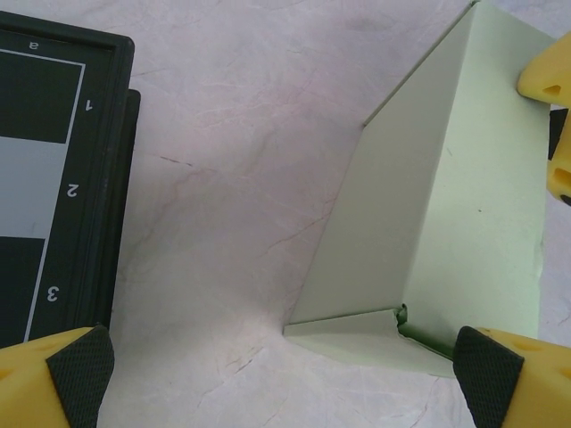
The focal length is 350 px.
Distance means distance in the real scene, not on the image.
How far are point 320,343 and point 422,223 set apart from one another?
7.9cm

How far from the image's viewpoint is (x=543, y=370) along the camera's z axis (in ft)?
0.215

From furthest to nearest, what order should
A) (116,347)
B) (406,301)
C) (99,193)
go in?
1. (116,347)
2. (99,193)
3. (406,301)

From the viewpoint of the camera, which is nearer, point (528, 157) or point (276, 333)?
point (528, 157)

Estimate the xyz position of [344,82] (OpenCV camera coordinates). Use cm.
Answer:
(4.6, -9.5, 25.1)

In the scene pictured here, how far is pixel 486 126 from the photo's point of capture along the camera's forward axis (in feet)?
0.404

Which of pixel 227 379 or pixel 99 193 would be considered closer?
pixel 99 193

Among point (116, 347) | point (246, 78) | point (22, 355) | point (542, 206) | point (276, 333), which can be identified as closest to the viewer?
point (22, 355)

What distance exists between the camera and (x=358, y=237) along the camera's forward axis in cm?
14.9

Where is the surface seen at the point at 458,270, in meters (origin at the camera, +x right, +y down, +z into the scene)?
(0.052, 0.016, 0.102)

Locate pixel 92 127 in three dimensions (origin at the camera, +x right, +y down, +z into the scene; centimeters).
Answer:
(-7.9, -3.6, 14.5)

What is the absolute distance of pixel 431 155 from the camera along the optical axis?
0.396ft

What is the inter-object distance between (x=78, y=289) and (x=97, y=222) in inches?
1.00

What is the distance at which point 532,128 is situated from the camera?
12.9 cm

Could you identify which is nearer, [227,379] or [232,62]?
[227,379]

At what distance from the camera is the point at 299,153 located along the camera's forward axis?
0.721 ft

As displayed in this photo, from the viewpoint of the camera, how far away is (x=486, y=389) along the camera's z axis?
0.263 feet

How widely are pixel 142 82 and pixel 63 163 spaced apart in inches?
3.50

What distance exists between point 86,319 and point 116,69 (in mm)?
109

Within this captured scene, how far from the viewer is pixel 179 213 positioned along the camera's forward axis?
7.33 inches

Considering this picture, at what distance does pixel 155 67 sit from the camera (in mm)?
211

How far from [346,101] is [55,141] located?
18.0cm

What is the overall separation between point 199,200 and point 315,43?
151 millimetres
